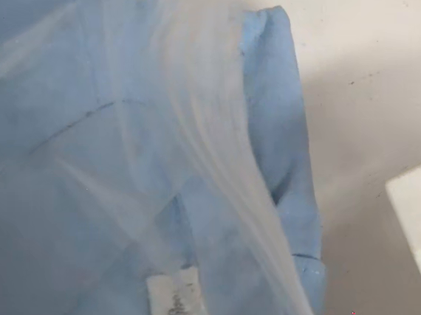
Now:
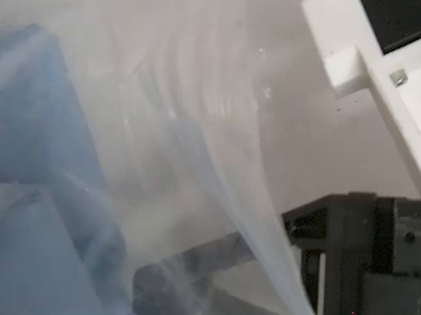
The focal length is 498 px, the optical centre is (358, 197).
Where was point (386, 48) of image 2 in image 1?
moved
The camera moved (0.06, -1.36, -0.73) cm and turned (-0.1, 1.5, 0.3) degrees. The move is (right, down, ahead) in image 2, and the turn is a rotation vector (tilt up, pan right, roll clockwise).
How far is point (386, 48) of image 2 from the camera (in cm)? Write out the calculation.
Match in image 1: it moved, so can't triangulate
Estimated depth ~ 16.1 cm
